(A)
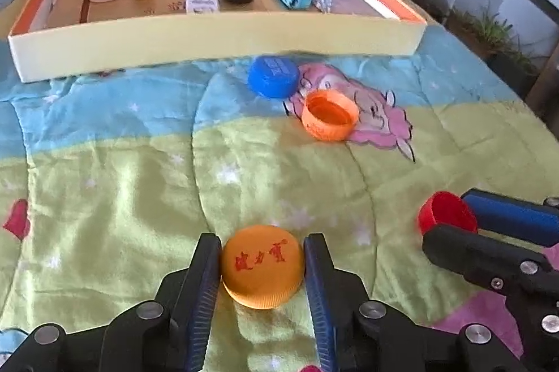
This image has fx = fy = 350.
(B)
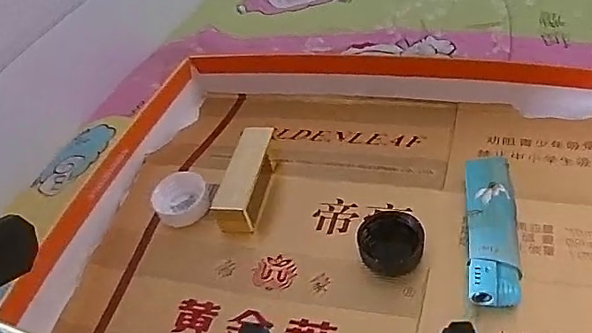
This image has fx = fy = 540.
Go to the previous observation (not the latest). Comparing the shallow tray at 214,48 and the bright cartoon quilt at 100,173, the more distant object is the shallow tray.
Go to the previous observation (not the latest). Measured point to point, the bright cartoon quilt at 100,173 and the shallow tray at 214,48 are 107 mm apart.
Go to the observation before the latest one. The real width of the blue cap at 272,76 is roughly 30 mm.
